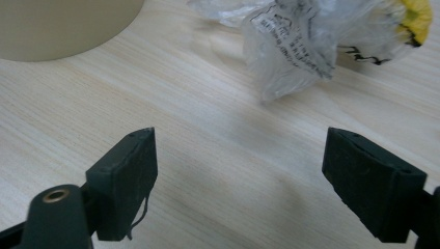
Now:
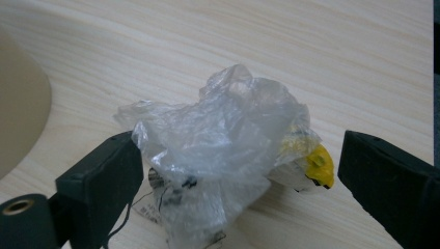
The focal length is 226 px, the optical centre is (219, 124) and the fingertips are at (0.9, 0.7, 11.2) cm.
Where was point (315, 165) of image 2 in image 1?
[412, 14]
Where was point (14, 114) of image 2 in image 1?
out of view
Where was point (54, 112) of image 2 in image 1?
[148, 1]
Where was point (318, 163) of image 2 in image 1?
[415, 11]
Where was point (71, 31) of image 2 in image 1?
out of view
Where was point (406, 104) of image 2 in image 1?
out of view
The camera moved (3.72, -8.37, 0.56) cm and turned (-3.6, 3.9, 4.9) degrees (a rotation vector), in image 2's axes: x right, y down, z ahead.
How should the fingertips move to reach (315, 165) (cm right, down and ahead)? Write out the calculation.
Match in image 1: (412, 14)
Lens distortion: small
Without the rotation = (412, 14) rotated by (3.6, -3.9, -4.9) degrees = (383, -13)
Disparity in y = -13 − 165 = -178 px
Pixels from centre = -13 − 124 = -137 px
Depth = (focal length × move down − pixels from centre × move ahead) / disparity = (226 × (-8.37) − (-137) × 0.56) / (-178) = (-1891.62 − (-76.72)) / (-178) = -1814.9 / (-178) = 10.2 cm
Right of the camera = (x − centre x) × depth / focal length = (315 − 219) × 10.2 / 226 = 4.3 cm
Down from the camera = (y − centre y) × depth / focal length = (165 − 124) × 10.2 / 226 = 1.9 cm
From the fingertips = (right, down, depth) − fingertips = (4.3, 1.9, 10.2) − (0.9, 0.7, 11.2) = (3.4, 1.2, -1.0) cm
Is that point where the fingertips would close? maybe
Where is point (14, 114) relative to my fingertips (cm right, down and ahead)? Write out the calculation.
Match in image 1: out of view, so can't triangulate
Depth by eye ≈ 13.8 cm
Right of the camera ≈ -12.7 cm
Down from the camera ≈ -0.6 cm
From the fingertips = (right, down, depth) − fingertips = (-12.7, -0.6, 13.8) − (0.9, 0.7, 11.2) = (-13.6, -1.3, 2.6) cm
Is that point where the fingertips would close? no
